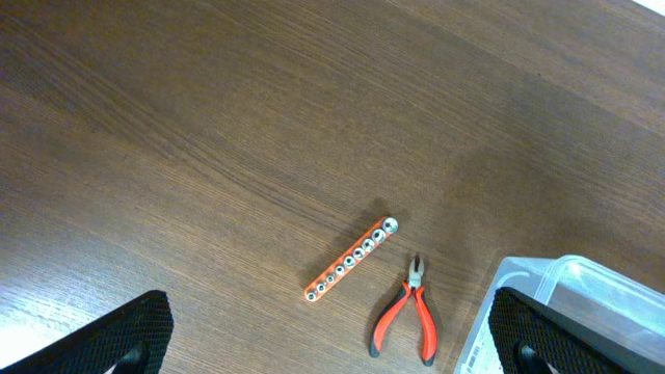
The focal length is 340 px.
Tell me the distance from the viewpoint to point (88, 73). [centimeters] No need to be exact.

Approx. 36 cm

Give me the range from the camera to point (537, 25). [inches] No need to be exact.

Approx. 16 in

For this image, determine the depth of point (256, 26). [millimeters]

Approx. 381 mm

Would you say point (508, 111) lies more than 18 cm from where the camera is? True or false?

True

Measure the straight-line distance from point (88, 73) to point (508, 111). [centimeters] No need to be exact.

Approx. 47 cm

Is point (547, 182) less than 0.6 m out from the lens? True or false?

True

